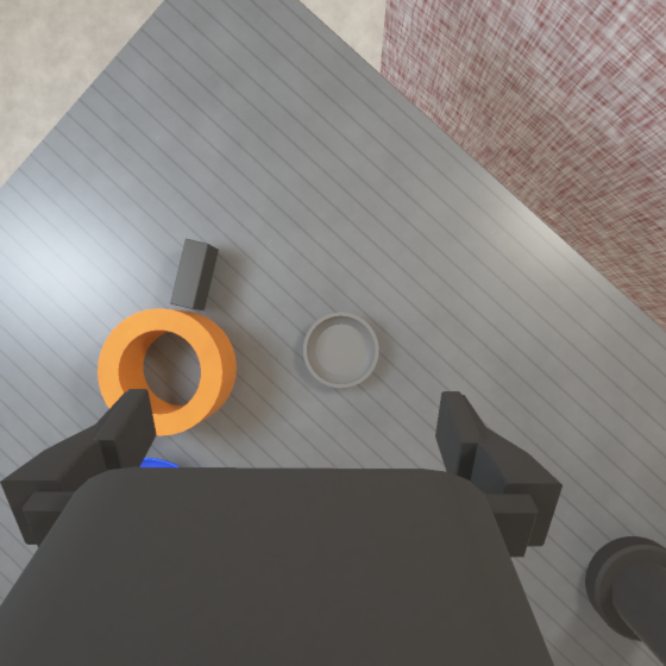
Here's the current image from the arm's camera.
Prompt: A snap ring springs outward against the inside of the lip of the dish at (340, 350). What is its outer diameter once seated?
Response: 66mm

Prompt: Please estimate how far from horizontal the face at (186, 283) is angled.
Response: 0 deg

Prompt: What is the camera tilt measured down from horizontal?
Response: 87 deg

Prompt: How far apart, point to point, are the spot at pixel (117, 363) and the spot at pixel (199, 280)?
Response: 105mm

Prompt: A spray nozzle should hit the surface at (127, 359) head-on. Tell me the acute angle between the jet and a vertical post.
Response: 90 deg

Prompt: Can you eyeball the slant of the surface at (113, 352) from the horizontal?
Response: 0 deg

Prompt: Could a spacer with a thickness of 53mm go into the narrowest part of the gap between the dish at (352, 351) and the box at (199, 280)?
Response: yes

